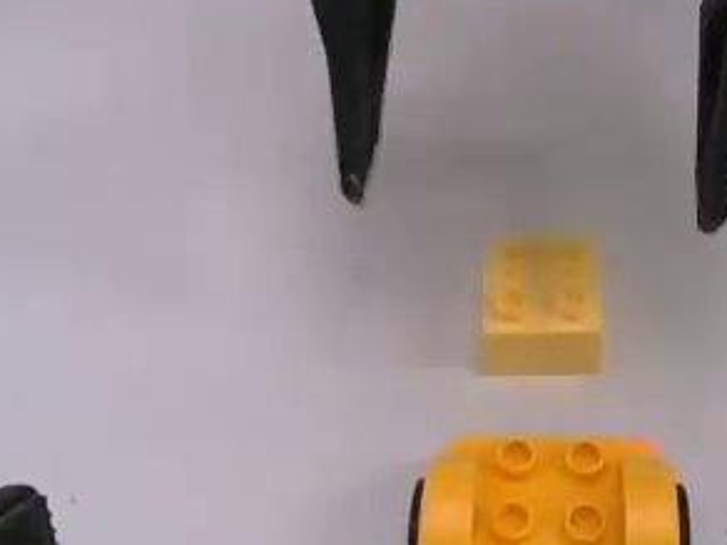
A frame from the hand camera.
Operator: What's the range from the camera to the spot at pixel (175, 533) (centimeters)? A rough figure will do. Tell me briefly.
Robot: It's about 26 centimetres away.
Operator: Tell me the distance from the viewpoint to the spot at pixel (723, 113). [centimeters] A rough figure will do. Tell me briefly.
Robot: 21 centimetres from the camera.
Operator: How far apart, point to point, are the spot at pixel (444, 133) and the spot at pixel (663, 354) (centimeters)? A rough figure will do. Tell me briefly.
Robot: Estimated: 12 centimetres.
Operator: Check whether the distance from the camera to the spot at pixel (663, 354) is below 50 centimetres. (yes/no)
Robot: yes
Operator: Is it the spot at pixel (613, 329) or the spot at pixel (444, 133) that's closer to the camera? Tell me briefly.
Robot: The spot at pixel (613, 329) is closer.
